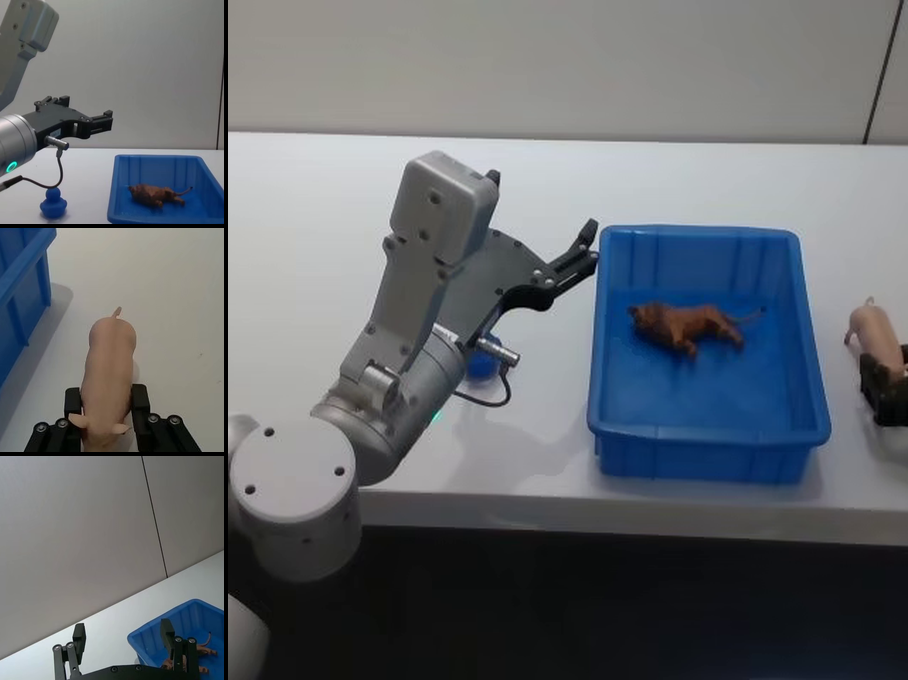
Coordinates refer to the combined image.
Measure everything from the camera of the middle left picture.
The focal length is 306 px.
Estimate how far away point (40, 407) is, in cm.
20.3
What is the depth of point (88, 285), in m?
0.292
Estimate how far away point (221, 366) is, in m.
0.229
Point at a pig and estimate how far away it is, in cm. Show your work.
Pixel: (109, 357)
Opposite edges: (82, 381), (130, 385)
Apparent span = √((130 − 82)² + (385 − 381)²) = 48 px
Physical span ≈ 2.7 cm
Depth = focal length × physical span ÷ apparent span = 306 × 2.7 ÷ 48 = 17.2 cm
